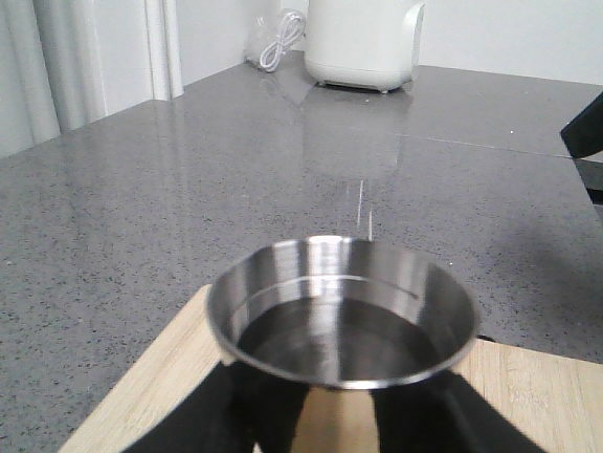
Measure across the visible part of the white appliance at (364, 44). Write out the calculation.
Physical size: about 20.5 cm
Edges: (307, 42), (418, 46)
Apparent size = sqrt((418 - 307)^2 + (46 - 42)^2) = 111 px
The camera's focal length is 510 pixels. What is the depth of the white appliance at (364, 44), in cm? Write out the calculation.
Depth = focal length * physical size / apparent size = 510 * 20.5 / 111 = 94.2 cm
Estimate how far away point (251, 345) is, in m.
0.10
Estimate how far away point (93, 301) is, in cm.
35.4
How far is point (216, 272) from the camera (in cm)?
39.7
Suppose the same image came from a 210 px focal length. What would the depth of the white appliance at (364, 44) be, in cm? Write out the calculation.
Depth = focal length * physical size / apparent size = 210 * 20.5 / 111 = 38.8 cm
